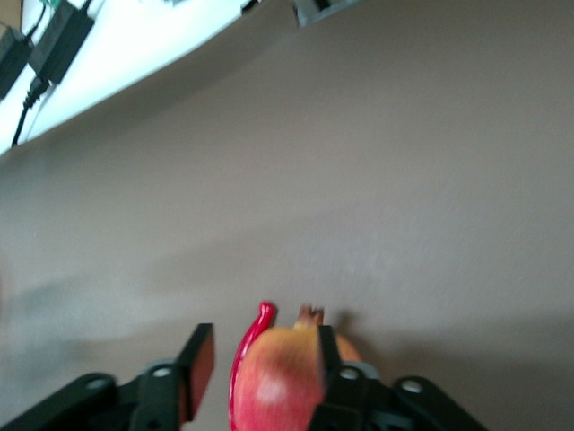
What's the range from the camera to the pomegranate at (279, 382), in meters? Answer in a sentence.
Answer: It's roughly 0.174 metres from the lens.
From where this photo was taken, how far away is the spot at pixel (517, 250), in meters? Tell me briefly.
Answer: Roughly 0.199 metres.
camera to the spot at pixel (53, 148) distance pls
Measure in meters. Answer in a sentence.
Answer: Its depth is about 0.470 metres.
